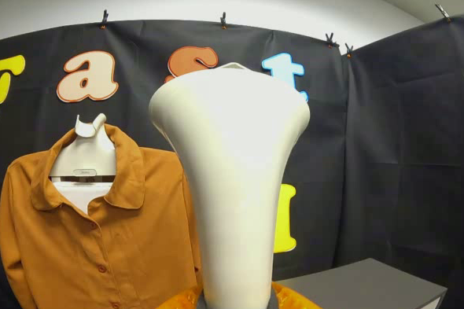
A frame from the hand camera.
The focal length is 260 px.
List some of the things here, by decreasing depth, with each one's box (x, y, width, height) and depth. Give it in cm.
1. yellow letter: [274, 184, 22, 69]; 99.3 cm
2. yellow letter: [57, 50, 62, 52]; 74.8 cm
3. white mannequin torso: [50, 114, 66, 100]; 42.7 cm

